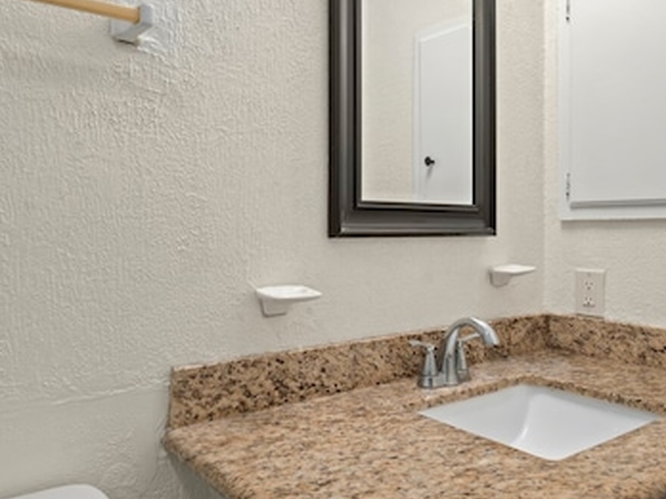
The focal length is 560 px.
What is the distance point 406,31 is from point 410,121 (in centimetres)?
19

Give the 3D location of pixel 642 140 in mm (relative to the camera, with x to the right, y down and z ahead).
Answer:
(723, -260, 1348)

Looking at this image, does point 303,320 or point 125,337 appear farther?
point 303,320

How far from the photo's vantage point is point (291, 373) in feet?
3.42

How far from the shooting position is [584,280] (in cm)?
148

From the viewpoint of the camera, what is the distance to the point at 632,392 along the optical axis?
115 centimetres

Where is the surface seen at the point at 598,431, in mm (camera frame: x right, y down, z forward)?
(523, 358, 1161)

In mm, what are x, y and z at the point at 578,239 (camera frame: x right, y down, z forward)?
(636, -28, 1495)

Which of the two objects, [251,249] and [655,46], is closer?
[251,249]

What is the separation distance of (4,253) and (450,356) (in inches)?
33.5

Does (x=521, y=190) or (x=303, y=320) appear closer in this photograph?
(x=303, y=320)

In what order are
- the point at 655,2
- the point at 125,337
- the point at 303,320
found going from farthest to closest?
the point at 655,2 > the point at 303,320 > the point at 125,337

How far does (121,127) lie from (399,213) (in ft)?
1.96

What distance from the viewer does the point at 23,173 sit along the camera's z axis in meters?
0.76

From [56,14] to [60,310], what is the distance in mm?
433

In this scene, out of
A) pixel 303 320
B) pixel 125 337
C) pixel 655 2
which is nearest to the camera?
pixel 125 337

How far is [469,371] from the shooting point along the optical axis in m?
1.27

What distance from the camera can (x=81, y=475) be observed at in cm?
83

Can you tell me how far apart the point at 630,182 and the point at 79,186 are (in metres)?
1.23

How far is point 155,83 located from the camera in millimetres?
878

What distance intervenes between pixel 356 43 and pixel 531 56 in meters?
0.63

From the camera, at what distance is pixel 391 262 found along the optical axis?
121 cm

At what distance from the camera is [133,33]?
821 mm
